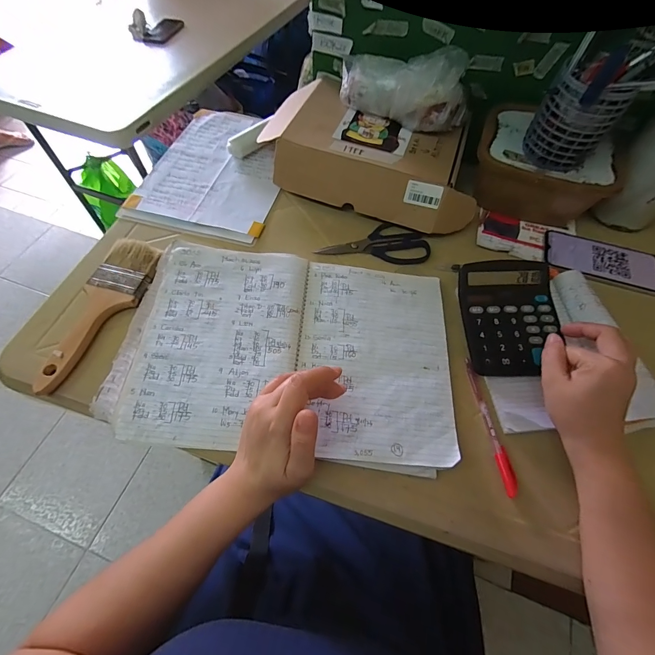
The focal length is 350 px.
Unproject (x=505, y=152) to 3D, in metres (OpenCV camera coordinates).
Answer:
(0.250, -0.246, 0.487)

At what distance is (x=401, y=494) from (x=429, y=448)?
0.179 ft

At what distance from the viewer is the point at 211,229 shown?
515 millimetres

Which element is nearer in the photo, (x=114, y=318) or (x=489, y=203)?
(x=114, y=318)

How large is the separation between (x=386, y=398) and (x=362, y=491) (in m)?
0.101

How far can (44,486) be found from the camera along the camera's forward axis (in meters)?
0.945

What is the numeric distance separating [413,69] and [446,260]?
263 mm

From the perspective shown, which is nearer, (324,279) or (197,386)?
(197,386)

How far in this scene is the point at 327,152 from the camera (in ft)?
1.650

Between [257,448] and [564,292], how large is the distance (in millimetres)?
431

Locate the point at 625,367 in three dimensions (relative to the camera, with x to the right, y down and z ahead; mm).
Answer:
(282, 38, 329)

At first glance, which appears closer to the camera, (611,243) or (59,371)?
(59,371)

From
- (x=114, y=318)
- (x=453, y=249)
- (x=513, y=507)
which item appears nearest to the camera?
(x=513, y=507)

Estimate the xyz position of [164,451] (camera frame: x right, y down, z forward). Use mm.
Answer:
(-468, 356, 996)

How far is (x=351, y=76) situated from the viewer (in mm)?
527

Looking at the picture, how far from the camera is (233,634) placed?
248mm

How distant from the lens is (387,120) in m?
0.550

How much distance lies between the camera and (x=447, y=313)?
17.83 inches

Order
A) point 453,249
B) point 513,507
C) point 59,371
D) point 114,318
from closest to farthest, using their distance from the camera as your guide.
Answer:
point 513,507 → point 59,371 → point 114,318 → point 453,249

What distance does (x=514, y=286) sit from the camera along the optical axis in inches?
17.52

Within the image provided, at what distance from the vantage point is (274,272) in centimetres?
44.9

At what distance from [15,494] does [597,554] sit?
1269mm

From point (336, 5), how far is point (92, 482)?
1.218 meters
